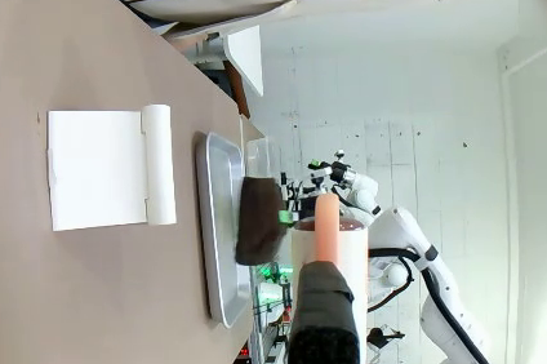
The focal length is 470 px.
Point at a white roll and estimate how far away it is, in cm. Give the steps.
Position in the image: (160, 203)
Endpoints: (154, 104), (161, 223)
Span in pixels = √((161 - 154)² + (223 - 104)²) = 119 px
Real span ≈ 10.6 cm
Distance = focal length · real span / span in pixels = 470 · 10.6 / 119 = 41.9 cm
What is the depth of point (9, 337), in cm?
29.2
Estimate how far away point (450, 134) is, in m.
3.709
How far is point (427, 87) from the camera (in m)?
3.697
